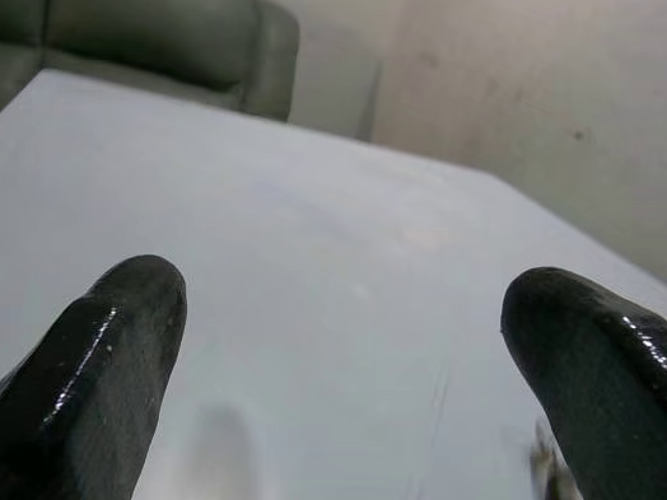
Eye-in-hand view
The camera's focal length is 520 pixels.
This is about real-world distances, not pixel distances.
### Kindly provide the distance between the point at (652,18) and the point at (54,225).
Around 1.114 m, point to point.

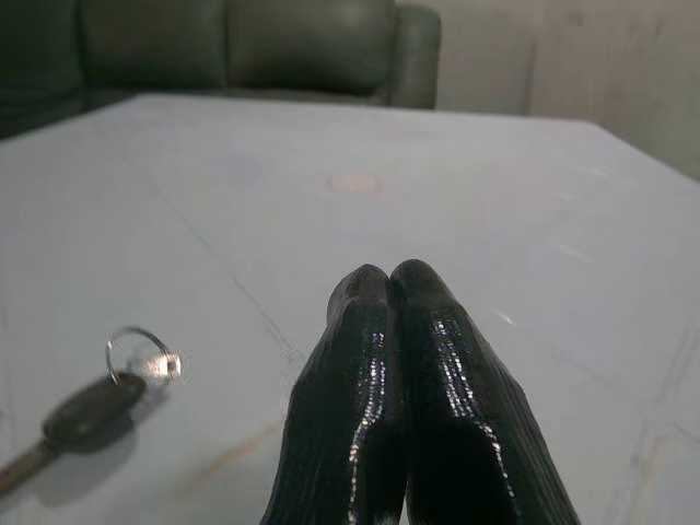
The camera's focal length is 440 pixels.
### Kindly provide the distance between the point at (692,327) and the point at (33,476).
Around 0.315 m, point to point.

